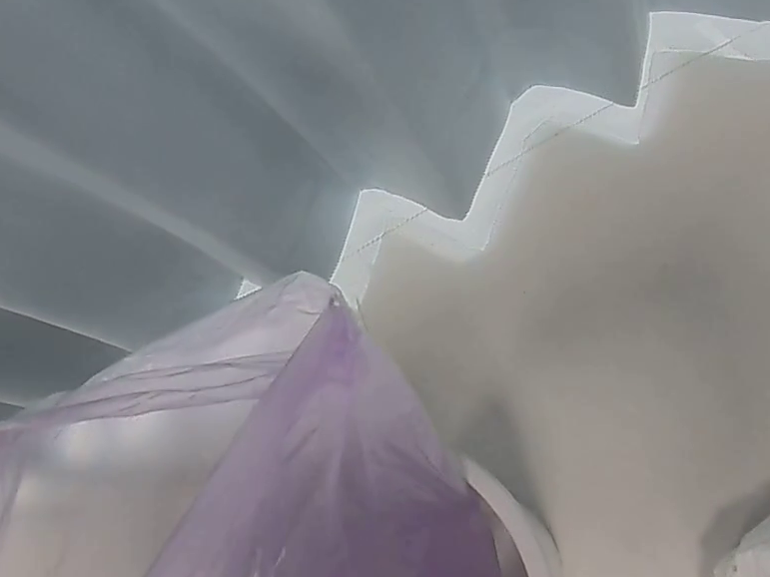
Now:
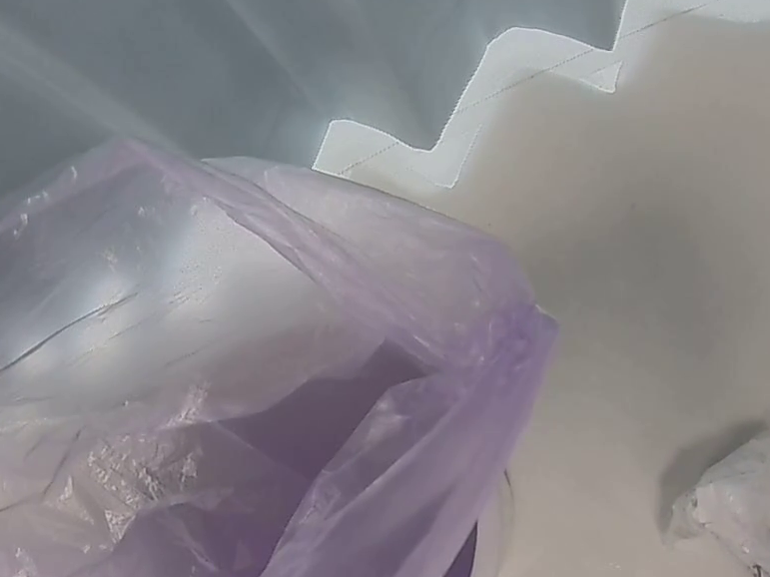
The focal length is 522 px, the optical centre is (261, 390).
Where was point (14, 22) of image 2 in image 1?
[50, 140]
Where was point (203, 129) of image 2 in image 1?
[239, 218]
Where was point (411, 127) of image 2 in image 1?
[441, 195]
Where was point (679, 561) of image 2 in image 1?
out of view
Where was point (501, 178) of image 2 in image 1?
[533, 240]
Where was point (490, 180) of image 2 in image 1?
[522, 242]
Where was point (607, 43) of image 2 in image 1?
[630, 96]
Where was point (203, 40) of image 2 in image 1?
[233, 131]
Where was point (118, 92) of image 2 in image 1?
[156, 195]
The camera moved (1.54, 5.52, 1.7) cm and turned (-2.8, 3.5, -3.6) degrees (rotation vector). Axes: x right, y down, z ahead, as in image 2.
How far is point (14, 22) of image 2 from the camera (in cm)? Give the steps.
Same point in image 1: (50, 140)
Lens distortion: too large to triangulate
Depth ≈ 30.1 cm
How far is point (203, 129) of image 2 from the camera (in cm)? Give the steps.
Same point in image 1: (239, 218)
Lens distortion: too large to triangulate
Depth ≈ 46.0 cm
